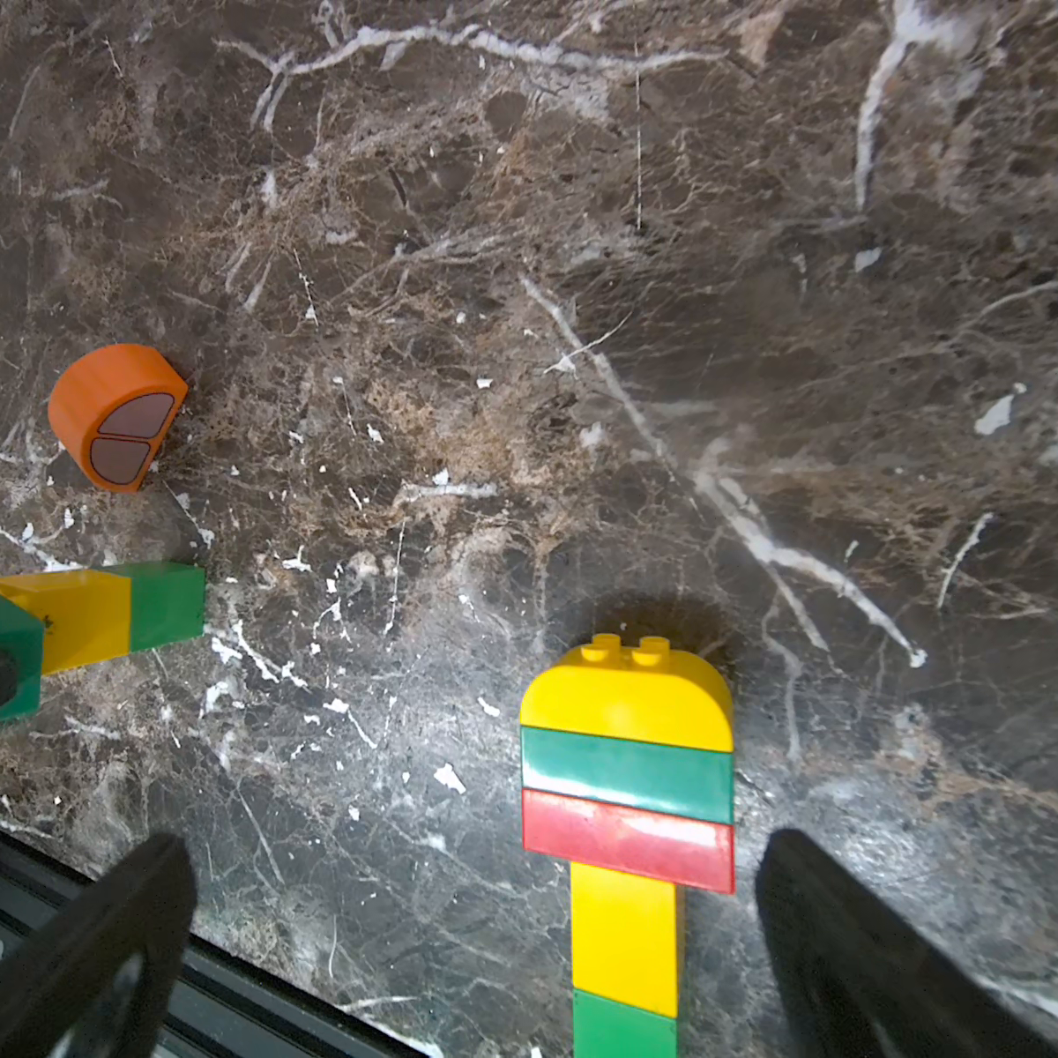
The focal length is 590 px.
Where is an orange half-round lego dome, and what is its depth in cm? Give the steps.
Position in the image: (116, 398)
Edge pixels: (81, 468), (142, 346)
Apparent size = √((142 - 81)² + (468 - 346)²) = 136 px
True size ≈ 6.1 cm
Distance = focal length · true size / apparent size = 590 · 6.1 / 136 = 26.5 cm
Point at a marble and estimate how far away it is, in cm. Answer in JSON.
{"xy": [774, 332], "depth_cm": 18.6}
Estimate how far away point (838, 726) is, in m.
0.183
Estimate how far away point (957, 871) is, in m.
0.172
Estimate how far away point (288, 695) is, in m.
0.273
